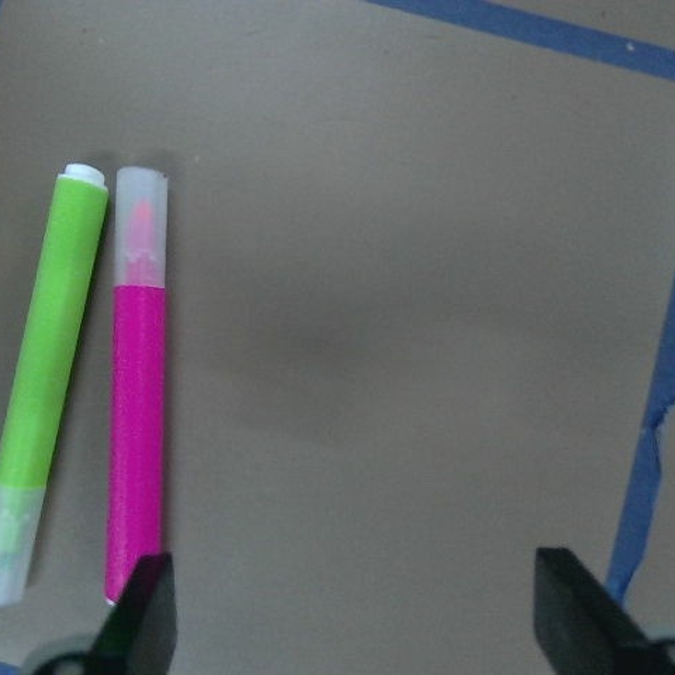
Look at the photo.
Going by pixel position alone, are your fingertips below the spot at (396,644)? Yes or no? No
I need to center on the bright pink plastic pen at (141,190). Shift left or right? Left
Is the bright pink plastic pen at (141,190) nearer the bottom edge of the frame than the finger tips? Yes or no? No
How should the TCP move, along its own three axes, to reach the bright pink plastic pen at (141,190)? Left: 6.1 centimetres, up: 9.8 centimetres, forward: 5.0 centimetres
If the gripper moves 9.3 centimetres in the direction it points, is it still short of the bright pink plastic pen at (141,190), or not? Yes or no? No
